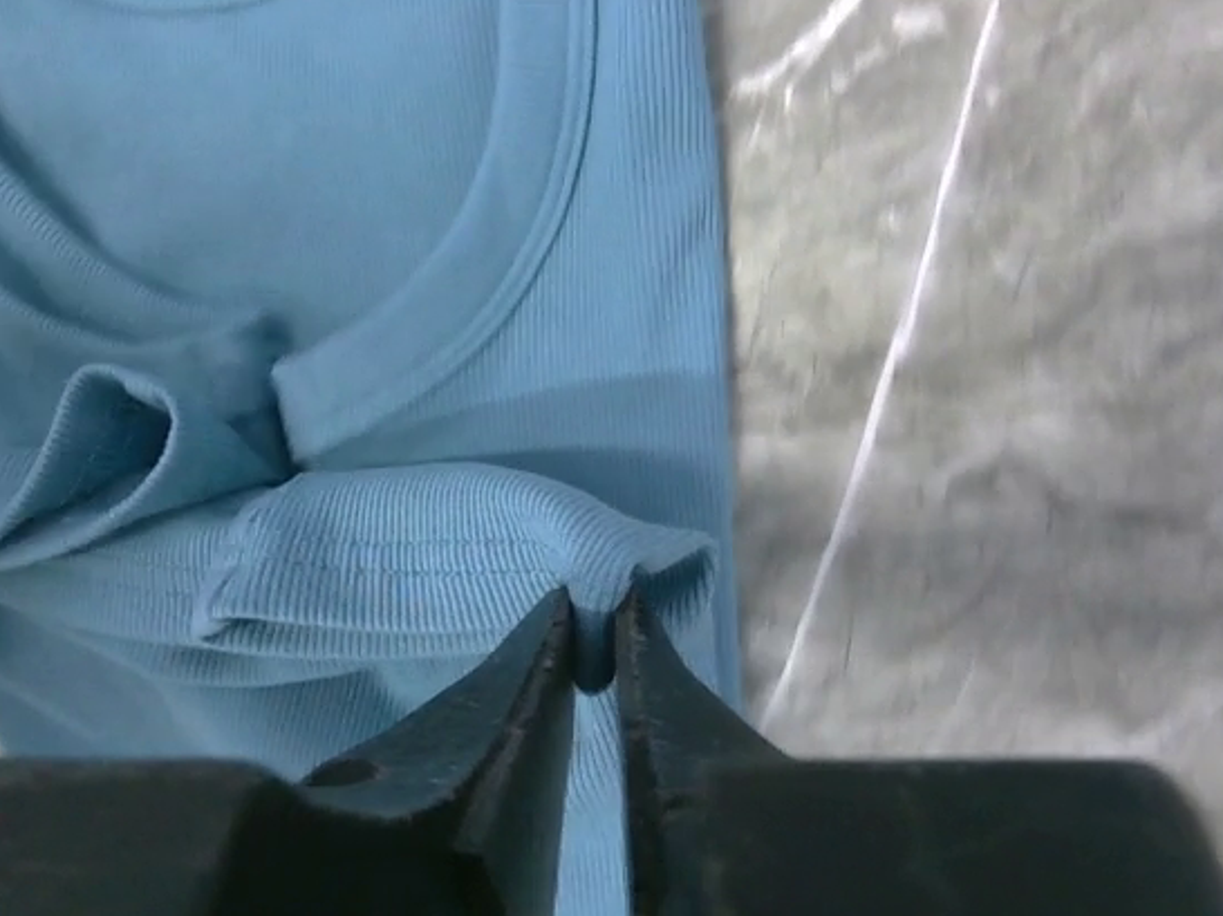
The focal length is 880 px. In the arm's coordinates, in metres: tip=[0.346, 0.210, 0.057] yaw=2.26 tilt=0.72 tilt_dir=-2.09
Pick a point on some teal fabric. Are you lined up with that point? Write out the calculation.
Teal fabric: at (334, 290)
Spot straight below the gripper: (593, 613)
Gap right in the picture ~ -0.073 m
Gap up in the picture ~ 0.055 m
Picture right, in the arm's axes = (cos(yaw), sin(yaw)) = (cos(2.26), sin(2.26)) = (-0.636, 0.772)
Picture up, in the arm's axes = (-sin(yaw), cos(yaw)) = (-0.772, -0.636)
Move = gap right * picture right + gap up * picture up = -0.073 * (-0.636, 0.772) + 0.055 * (-0.772, -0.636) = (0.004, -0.091) m
Goal = tip + move = (0.346, 0.210) + (0.004, -0.091) = (0.350, 0.119) m
Distance to move = sqrt(0.004**2 + (-0.091)**2) = 0.091 m
Lined up (within 0.02 m)? 0.091 >= 0.02, so no
